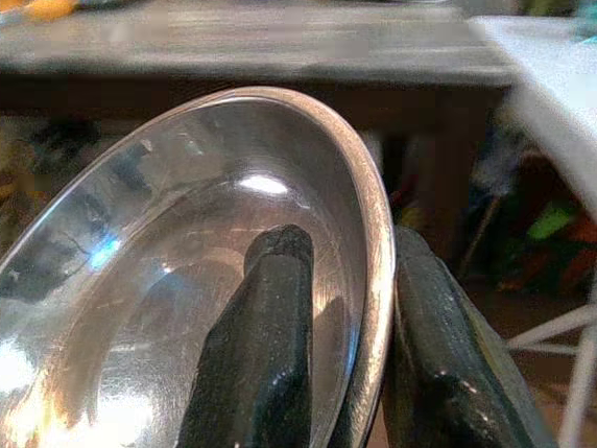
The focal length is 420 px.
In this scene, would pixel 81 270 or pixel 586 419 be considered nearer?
pixel 81 270

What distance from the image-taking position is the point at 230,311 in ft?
0.233

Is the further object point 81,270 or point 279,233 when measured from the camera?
point 81,270

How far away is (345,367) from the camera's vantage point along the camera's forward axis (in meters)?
0.072

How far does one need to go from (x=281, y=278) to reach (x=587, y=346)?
2.452ft

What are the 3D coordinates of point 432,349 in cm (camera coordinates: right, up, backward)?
(1.9, -1.8, -6.1)

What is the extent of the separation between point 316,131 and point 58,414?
0.443 feet

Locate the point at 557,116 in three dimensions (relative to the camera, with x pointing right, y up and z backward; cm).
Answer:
(23.3, 9.6, -37.5)

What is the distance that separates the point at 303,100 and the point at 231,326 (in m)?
0.078

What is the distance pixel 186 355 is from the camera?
0.474 ft

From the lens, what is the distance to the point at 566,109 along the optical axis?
363 mm

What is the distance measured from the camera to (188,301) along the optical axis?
0.521ft

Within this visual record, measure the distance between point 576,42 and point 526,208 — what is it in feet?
1.353

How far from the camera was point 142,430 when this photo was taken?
0.136m

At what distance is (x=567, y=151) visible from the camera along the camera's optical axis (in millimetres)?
360

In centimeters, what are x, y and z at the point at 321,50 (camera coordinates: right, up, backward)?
(2.8, 20.2, -49.1)

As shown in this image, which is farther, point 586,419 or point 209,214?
point 586,419

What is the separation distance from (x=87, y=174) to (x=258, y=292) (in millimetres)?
139

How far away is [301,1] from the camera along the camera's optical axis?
0.769 m

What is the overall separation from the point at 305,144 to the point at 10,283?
0.131 metres

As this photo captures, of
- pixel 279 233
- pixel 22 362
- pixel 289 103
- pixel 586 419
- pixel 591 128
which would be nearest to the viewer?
pixel 279 233

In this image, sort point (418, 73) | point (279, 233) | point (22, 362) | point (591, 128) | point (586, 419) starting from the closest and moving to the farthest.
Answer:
1. point (279, 233)
2. point (22, 362)
3. point (591, 128)
4. point (418, 73)
5. point (586, 419)

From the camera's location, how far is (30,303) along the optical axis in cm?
17.1
